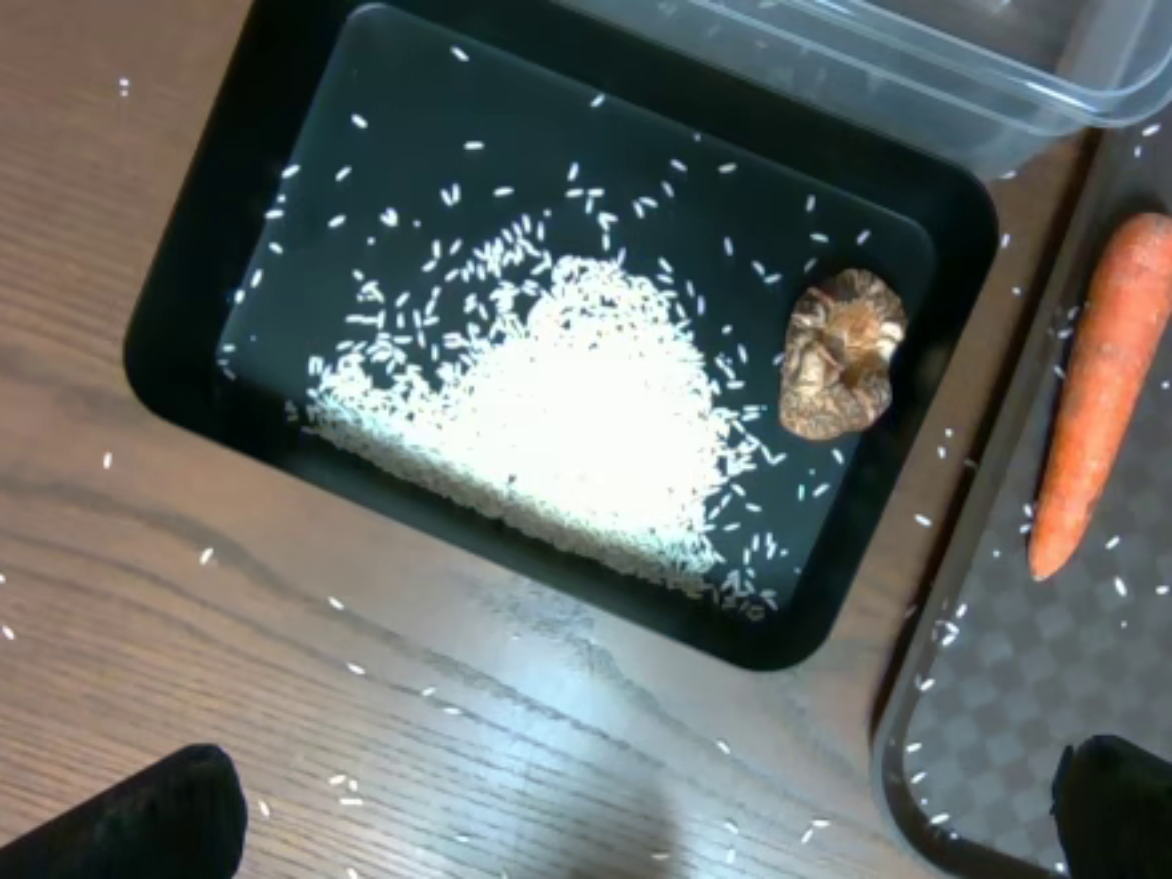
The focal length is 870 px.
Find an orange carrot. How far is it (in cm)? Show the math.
Location: (1144, 262)
Endpoints: (1031, 565), (1161, 216)
Apparent size = sqrt((1161 - 1031)^2 + (565 - 216)^2) = 372 px
Physical size ≈ 13.2 cm
Depth = focal length * physical size / apparent size = 870 * 13.2 / 372 = 30.9 cm
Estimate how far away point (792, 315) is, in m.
0.33
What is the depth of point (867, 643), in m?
0.34
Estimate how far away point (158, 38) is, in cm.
34.2
